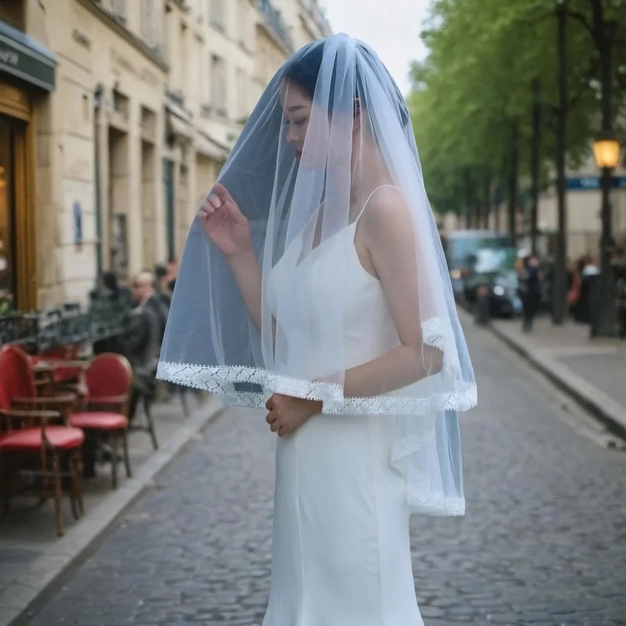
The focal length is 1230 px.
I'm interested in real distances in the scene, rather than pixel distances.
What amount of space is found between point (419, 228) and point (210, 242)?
0.60m

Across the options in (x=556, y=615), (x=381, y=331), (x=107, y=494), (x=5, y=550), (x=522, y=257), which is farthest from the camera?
(x=522, y=257)

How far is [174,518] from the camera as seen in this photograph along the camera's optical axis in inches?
310

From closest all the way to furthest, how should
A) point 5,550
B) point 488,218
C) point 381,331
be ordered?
point 381,331
point 5,550
point 488,218

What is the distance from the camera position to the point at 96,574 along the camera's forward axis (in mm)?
6453

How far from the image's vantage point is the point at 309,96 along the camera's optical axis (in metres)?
2.90

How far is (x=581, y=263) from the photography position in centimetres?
3069

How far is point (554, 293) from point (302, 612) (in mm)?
25256

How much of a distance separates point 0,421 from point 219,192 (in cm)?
496

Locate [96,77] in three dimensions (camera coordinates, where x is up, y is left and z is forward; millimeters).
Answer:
(3307, 3040, 17250)

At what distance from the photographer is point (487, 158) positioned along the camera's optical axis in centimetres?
3712

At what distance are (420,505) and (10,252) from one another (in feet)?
35.9

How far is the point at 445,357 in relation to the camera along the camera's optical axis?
289 cm

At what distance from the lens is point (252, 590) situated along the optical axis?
235 inches

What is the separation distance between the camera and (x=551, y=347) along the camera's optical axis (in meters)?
21.6

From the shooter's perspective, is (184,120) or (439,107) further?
(439,107)

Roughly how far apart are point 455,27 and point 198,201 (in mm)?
9587

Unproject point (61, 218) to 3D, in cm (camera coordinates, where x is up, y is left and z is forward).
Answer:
(112, 298, 1453)

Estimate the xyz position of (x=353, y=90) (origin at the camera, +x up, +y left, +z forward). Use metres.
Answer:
(0.53, -0.09, 2.90)

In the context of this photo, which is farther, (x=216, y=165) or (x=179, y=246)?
(x=216, y=165)

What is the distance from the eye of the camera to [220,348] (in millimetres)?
3143

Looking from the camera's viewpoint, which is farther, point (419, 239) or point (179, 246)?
point (179, 246)

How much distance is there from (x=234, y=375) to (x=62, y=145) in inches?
469
